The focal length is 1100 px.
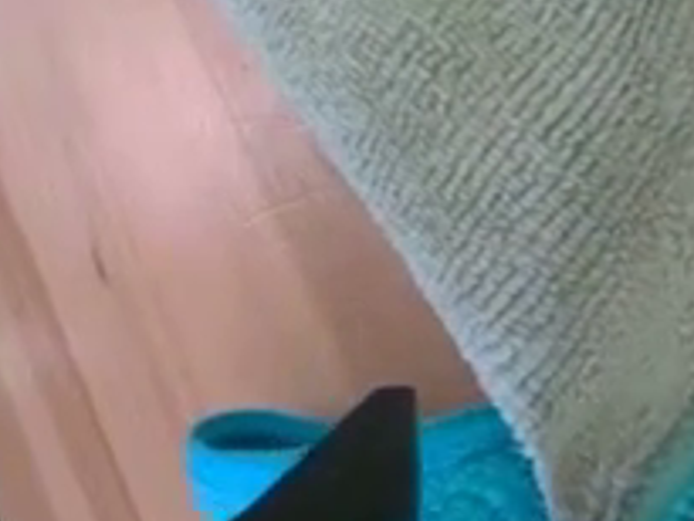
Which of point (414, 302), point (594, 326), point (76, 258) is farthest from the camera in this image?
point (76, 258)

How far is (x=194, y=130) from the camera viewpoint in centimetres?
19.5

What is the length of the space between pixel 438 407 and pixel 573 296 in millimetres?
57

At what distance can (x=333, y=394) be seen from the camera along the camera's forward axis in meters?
0.179

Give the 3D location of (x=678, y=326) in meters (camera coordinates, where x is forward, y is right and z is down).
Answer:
(0.094, 0.029, 0.006)

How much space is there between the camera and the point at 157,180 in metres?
0.210

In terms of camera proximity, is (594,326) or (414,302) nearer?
(594,326)

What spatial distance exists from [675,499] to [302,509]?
0.032 m

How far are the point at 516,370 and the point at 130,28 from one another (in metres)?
0.124

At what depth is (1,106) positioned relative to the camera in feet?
0.857

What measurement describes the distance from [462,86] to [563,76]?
1.4cm

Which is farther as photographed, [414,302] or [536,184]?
[414,302]

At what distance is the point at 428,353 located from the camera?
15.8cm

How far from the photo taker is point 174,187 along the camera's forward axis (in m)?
0.205

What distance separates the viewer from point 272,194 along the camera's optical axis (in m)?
0.180

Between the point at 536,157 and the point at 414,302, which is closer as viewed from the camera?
the point at 536,157

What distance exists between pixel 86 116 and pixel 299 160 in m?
0.073

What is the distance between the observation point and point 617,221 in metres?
0.102

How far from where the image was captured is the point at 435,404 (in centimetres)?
15.9

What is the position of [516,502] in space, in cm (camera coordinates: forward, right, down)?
(13.6, 2.1, 3.0)

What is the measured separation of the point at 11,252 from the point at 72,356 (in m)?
0.035

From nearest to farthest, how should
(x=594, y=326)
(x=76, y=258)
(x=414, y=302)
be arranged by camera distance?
(x=594, y=326)
(x=414, y=302)
(x=76, y=258)

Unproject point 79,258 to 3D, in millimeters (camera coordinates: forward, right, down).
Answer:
(245, -57, 0)
